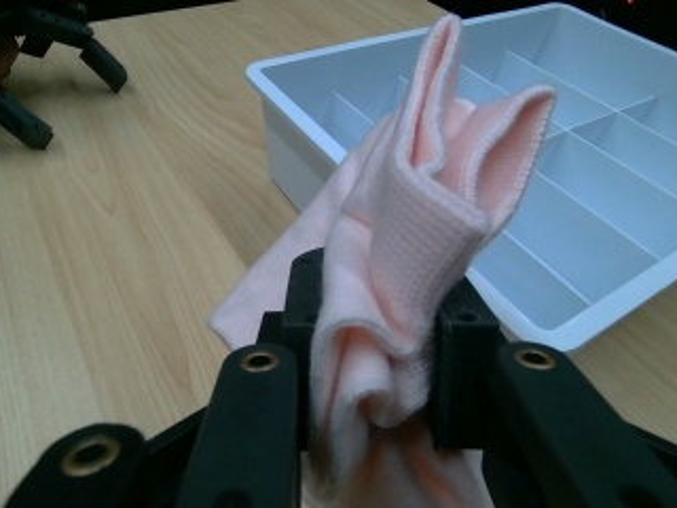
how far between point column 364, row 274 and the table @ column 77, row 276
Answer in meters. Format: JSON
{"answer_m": 0.238}
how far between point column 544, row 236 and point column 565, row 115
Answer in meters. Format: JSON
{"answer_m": 0.141}
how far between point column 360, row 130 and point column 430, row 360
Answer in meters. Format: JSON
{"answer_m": 0.248}
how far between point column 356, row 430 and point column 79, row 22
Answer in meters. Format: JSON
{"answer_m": 0.426}
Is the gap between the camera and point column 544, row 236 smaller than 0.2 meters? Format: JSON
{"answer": false}
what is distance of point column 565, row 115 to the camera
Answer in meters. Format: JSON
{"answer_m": 0.371}
